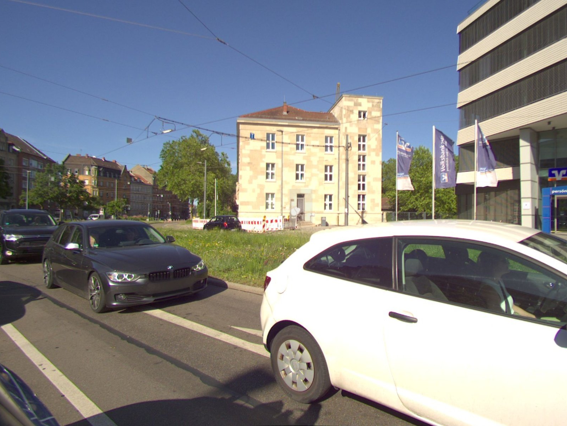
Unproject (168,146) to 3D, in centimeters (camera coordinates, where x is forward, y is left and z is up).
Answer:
(6820, 2173, 1229)

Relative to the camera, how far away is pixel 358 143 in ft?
140

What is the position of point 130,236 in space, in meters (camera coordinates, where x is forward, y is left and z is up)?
(7.60, 3.21, -0.47)

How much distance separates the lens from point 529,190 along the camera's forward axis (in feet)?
90.2

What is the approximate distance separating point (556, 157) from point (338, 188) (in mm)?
21883

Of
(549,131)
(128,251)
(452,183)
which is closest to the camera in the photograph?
(128,251)

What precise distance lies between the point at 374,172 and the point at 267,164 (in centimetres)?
1298

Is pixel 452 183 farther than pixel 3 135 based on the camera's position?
No

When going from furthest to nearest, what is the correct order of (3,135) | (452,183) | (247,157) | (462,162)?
(3,135) → (247,157) → (462,162) → (452,183)

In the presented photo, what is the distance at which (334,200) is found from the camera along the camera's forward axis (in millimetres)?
43348

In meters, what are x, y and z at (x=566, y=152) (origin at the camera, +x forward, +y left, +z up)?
(27.45, -22.74, 4.74)

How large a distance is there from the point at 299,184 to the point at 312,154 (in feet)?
12.9

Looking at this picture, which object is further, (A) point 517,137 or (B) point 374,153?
(B) point 374,153

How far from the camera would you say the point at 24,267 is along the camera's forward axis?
34.7 ft

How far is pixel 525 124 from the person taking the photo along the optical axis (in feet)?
87.6

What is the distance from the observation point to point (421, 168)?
65.0m

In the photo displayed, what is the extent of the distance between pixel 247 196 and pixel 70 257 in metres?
35.7

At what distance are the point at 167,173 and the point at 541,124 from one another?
177 ft

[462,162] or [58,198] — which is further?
[58,198]

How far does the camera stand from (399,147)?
2435 cm

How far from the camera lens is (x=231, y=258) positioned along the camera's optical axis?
30.2ft

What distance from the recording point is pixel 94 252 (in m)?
5.89

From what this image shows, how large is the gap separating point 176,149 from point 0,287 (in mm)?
65433
